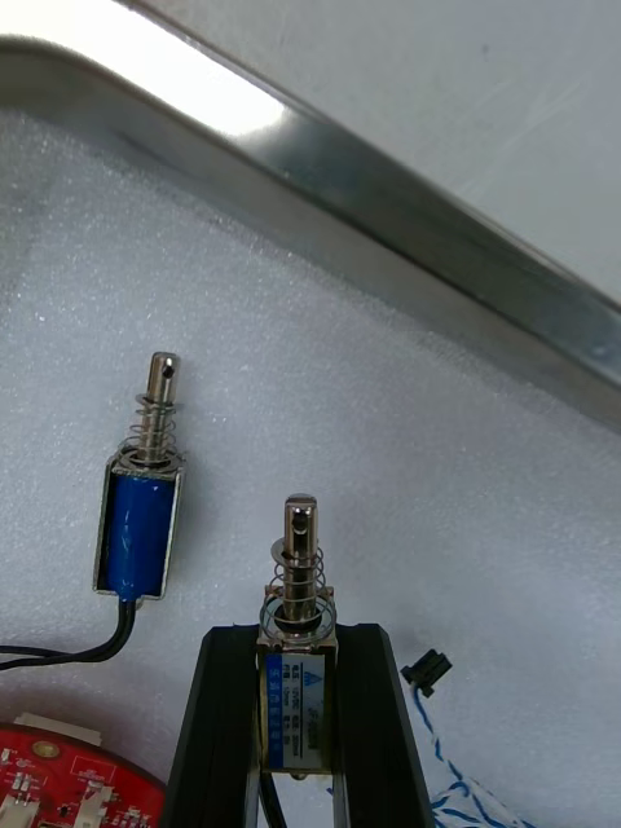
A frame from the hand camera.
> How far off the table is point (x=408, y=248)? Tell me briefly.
Point (x=408, y=248) is 0.024 metres above the table.
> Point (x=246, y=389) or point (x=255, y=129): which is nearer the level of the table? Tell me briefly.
Of point (x=246, y=389) and point (x=255, y=129), point (x=246, y=389) is lower.
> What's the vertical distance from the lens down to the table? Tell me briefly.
The camera is 0.110 metres above the table.
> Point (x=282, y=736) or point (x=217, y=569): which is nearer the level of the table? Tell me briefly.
The one that's lower is point (x=217, y=569).
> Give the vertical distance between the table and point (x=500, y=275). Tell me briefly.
Point (x=500, y=275) is 0.026 metres above the table.
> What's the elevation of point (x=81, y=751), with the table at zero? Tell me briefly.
Relative to the table, the height of point (x=81, y=751) is 0.017 metres.
